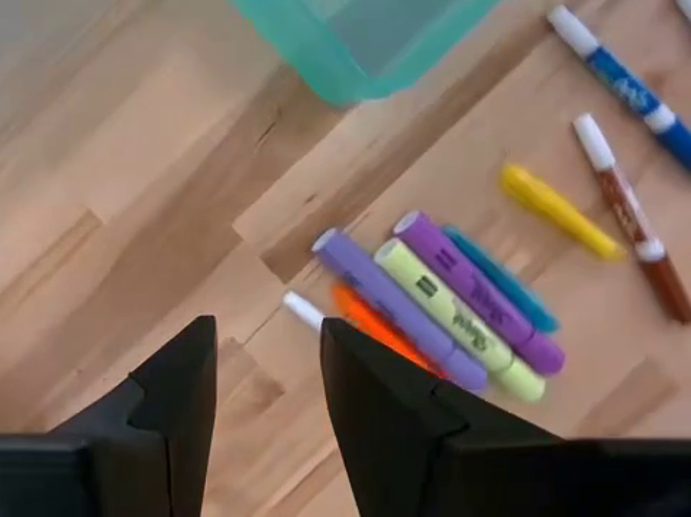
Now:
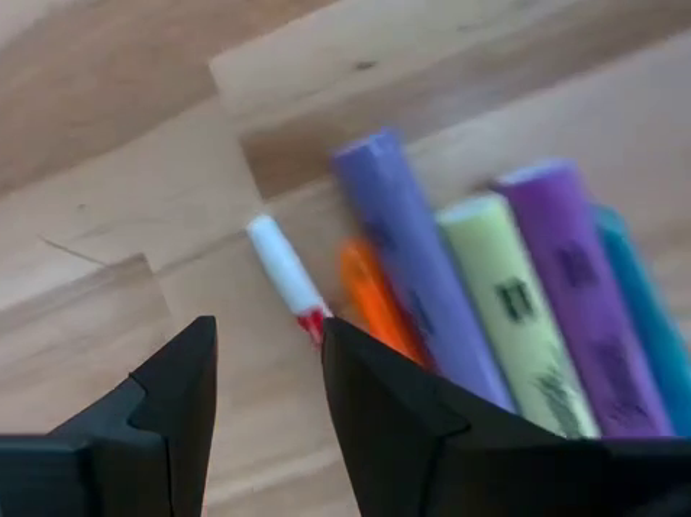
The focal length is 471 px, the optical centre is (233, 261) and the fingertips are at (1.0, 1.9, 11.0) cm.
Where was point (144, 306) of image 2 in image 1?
[241, 365]
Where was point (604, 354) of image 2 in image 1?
[477, 293]
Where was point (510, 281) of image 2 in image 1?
[419, 277]
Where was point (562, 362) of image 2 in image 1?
[461, 305]
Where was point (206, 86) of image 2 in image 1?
[234, 238]
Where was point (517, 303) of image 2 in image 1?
[427, 286]
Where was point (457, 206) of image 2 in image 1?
[380, 249]
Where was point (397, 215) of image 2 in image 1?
[354, 264]
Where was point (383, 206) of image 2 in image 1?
[346, 262]
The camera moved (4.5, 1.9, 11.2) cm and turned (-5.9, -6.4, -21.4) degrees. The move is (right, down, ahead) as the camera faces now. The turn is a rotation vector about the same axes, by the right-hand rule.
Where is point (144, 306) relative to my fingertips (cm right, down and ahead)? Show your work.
Match in image 1: (241, 365)
Lens distortion: small
Without the rotation = (241, 365) rotated by (5.9, 6.4, 21.4) degrees = (263, 322)
Parallax in x = 263 - 144 = 119 px
Pixels from centre = 263 - 233 = 30 px
Depth = (focal length * move right - pixels from centre * move ahead) / parallax = (471 * 4.5 - 30 * 11.2) / 119 = (2119.5 - 336) / 119 = 1783.5 / 119 = 15.0 cm
Right of the camera = (x - centre x) * depth / focal length = (144 - 233) * 15.0 / 471 = -2.8 cm
Down from the camera = (y - centre y) * depth / focal length = (306 - 261) * 15.0 / 471 = 1.4 cm
From the fingertips = (right, down, depth) - fingertips = (-2.8, 1.4, 15.0) - (1.0, 1.9, 11.0) = (-3.8, -0.5, 4.0) cm
Between the fingers? no
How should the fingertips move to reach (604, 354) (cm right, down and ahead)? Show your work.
Match in image 1: (477, 293)
Lens distortion: small
Without the rotation = (477, 293) rotated by (5.9, 6.4, 21.4) degrees = (522, 347)
Parallax in x = 522 - 604 = -82 px
Pixels from centre = 522 - 233 = 289 px
Depth = (focal length * move right - pixels from centre * move ahead) / parallax = (471 * 4.5 - 289 * 11.2) / (-82) = (2119.5 - 3236.8) / (-82) = -1117.3 / (-82) = 13.6 cm
Right of the camera: about 10.9 cm
Down from the camera: about 2.7 cm
From the fingertips = (right, down, depth) - fingertips = (10.9, 2.7, 13.6) - (1.0, 1.9, 11.0) = (9.9, 0.8, 2.6) cm
Between the fingers? no
